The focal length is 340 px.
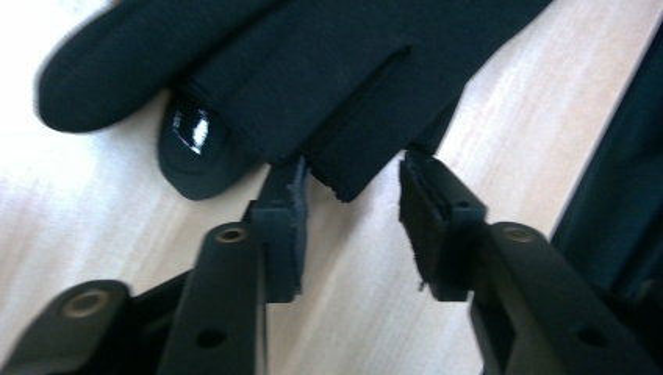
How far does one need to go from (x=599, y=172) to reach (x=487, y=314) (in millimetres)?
159

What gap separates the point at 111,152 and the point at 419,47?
102mm

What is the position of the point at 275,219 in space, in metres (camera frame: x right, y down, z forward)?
(-0.012, 0.007, 0.075)

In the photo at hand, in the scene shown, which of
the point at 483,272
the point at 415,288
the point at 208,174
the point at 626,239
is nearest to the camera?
the point at 483,272

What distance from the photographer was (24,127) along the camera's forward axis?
0.323 ft

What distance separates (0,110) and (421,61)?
126 mm

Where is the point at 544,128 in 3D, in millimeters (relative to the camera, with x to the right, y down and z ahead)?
(87, -24, 137)

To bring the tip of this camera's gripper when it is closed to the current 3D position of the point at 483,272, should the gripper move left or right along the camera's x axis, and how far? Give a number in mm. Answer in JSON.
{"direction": "right", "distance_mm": 24}

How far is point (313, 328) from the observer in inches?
4.96

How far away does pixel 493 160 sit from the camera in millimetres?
134

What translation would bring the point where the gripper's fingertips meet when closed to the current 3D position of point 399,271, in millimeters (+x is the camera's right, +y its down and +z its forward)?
(16, 30, 19)

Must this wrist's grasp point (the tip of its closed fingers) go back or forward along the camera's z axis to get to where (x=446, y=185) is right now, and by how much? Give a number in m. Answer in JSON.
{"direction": "back", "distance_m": 0.026}

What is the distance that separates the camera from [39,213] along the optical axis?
0.102m

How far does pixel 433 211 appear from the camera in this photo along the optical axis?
80 mm

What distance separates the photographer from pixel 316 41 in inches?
3.89

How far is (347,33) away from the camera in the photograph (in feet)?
0.329

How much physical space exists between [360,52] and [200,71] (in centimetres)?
4.7

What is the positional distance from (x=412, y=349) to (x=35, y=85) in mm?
157

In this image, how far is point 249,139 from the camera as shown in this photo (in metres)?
0.095

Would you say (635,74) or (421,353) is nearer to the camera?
(421,353)

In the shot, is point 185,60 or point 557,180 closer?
point 185,60

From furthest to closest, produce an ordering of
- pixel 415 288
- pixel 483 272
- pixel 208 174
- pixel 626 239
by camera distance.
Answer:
pixel 626 239
pixel 415 288
pixel 208 174
pixel 483 272

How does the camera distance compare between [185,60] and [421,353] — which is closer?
[185,60]

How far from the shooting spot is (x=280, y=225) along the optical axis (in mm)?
75

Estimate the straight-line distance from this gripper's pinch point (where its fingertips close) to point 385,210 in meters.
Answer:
0.019

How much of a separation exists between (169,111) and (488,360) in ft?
0.331

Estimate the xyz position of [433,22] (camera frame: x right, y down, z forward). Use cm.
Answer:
(3.3, -5.3, 10.9)
